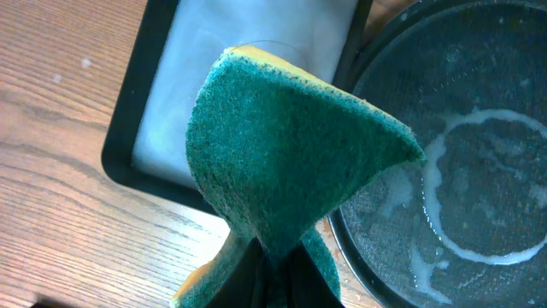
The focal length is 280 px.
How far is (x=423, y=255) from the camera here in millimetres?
283

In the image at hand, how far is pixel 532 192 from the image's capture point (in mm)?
282

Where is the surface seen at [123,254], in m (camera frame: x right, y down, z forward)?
(-0.159, 0.105, 0.288)

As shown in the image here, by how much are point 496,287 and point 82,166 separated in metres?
0.446

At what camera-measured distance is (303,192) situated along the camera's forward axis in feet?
0.245

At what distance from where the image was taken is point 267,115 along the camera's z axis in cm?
7.0

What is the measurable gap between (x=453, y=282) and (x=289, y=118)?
1.026 ft

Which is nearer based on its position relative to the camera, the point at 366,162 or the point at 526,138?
the point at 366,162

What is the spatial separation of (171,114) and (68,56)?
122 mm

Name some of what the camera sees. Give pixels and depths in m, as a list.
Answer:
- green-and-yellow sponge (291,146): 0.072 m

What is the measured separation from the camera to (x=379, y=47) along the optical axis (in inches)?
10.74

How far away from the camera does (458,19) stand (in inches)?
10.84

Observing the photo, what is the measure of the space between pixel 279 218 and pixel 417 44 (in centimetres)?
27.6

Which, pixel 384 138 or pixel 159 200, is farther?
pixel 159 200

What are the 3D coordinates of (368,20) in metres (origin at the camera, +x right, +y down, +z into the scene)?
(0.094, -0.135, 0.279)

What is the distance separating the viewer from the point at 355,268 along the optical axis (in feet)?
0.881

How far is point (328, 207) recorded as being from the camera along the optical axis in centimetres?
7.7
